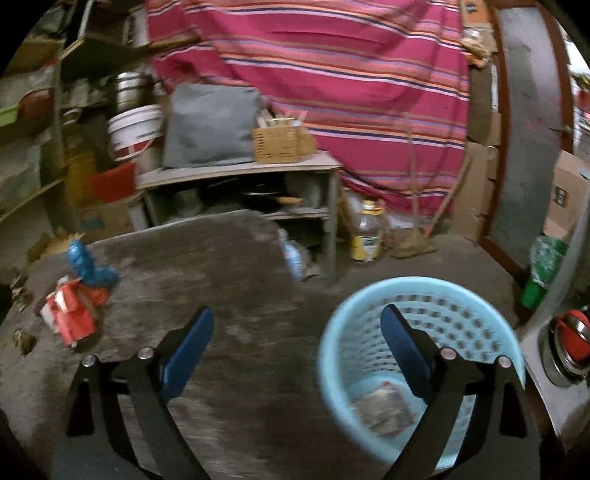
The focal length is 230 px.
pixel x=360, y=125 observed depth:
1033 mm
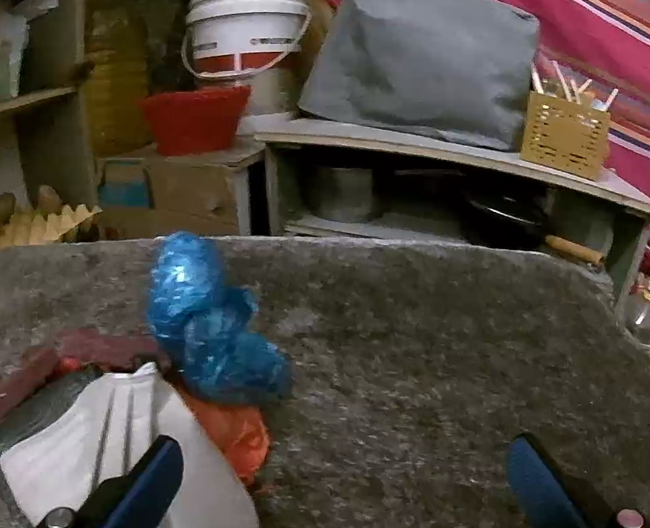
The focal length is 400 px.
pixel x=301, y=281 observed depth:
323 mm
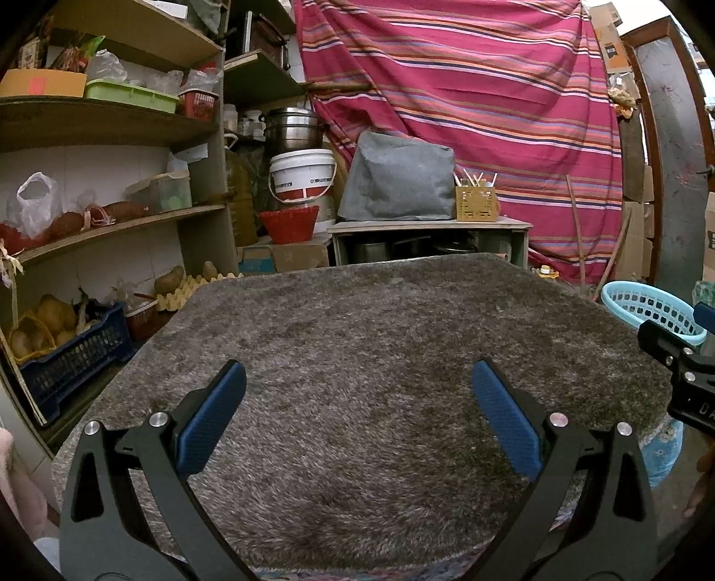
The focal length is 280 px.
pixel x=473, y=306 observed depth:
387 mm
